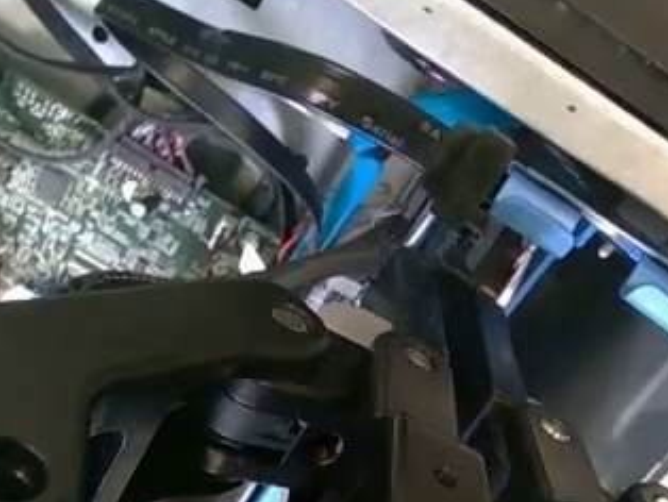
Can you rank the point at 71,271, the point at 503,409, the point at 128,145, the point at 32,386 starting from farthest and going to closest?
the point at 71,271, the point at 128,145, the point at 503,409, the point at 32,386

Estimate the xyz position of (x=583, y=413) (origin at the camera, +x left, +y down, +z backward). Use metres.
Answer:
(-0.067, 0.043, -0.218)

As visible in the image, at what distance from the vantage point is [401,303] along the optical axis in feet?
0.46

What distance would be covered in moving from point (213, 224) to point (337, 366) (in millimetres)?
206

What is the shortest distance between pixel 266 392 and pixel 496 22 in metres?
0.07

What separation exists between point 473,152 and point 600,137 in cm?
3.4

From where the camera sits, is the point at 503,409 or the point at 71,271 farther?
the point at 71,271

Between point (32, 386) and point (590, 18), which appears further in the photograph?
point (590, 18)

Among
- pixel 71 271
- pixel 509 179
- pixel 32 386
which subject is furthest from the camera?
pixel 71 271

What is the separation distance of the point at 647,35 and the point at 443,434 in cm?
7.4

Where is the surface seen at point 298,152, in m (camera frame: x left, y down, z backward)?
(0.012, -0.035, -0.314)

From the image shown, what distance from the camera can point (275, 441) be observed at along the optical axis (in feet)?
0.35

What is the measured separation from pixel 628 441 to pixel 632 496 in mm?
80

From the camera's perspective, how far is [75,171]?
318 mm

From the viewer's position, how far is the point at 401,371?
0.375 ft

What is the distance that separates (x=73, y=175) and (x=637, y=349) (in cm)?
20.9

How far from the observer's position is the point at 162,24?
164 millimetres

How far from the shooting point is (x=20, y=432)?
2.98 inches

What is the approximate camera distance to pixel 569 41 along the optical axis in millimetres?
137

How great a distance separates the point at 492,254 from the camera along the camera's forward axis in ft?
0.55

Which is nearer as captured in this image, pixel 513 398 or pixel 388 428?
pixel 388 428

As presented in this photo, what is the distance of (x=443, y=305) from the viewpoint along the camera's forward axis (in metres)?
0.16

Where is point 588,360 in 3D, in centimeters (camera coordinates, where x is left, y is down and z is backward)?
(-7.1, 3.1, -23.0)
